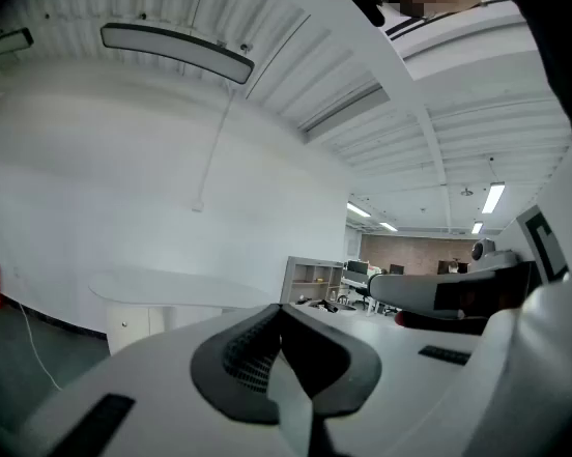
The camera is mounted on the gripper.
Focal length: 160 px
- Camera distance of point 286,198? Reply in plain English.
- Depth: 155.6cm.
- Find the distance between point 168,166 and point 201,240. Reply in plain English.
- My estimate is 64.2cm.
- Give the depth of point 170,97 relative to the camera. Reply in plain English.
- I'd say 89.6cm.
